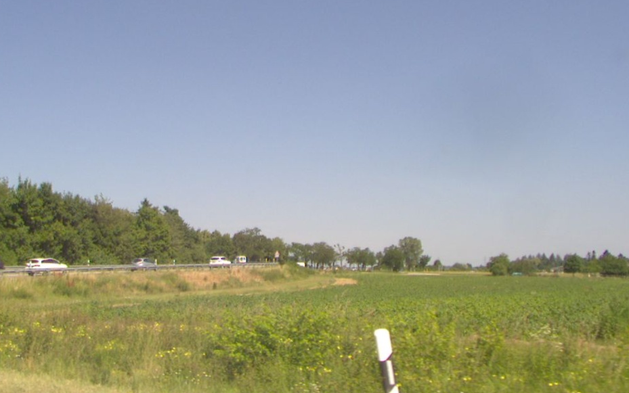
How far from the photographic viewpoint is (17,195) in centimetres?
7004

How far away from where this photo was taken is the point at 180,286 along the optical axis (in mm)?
65292

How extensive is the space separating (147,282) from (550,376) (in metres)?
56.9

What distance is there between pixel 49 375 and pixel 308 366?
3811mm

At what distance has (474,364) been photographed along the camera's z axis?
9556mm

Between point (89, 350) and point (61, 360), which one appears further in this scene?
point (89, 350)

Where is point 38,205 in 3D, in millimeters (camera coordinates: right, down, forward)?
(-30771, 750, 70640)

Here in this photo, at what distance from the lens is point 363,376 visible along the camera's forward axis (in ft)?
30.2

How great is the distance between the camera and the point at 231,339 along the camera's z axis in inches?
420

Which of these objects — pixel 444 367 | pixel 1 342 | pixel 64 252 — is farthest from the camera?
pixel 64 252

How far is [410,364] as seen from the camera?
844cm

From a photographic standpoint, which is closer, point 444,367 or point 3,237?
point 444,367

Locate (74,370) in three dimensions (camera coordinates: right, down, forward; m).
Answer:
(-3.57, 2.49, 9.32)

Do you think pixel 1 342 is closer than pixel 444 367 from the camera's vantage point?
No

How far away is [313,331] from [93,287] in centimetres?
4625

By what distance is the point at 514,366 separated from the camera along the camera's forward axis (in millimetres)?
9316

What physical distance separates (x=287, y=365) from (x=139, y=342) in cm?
341

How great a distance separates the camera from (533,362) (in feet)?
29.8

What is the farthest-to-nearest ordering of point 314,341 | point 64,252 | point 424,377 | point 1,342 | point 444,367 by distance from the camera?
point 64,252 > point 1,342 > point 314,341 > point 444,367 > point 424,377

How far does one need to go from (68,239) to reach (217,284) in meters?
18.2

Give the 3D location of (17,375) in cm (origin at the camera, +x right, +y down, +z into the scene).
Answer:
(-403, 234, 841)

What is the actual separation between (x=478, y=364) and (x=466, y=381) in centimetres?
80

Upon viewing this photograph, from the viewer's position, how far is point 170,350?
36.0 ft
